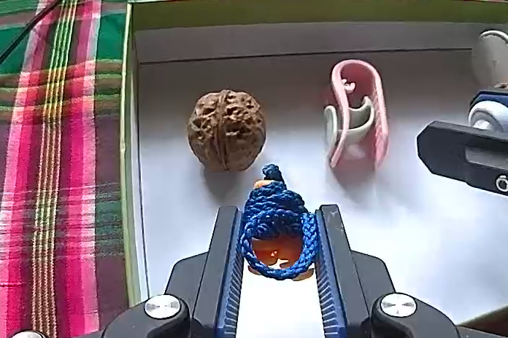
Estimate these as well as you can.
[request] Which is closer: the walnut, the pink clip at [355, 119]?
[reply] the walnut
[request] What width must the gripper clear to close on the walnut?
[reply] 2.8 cm
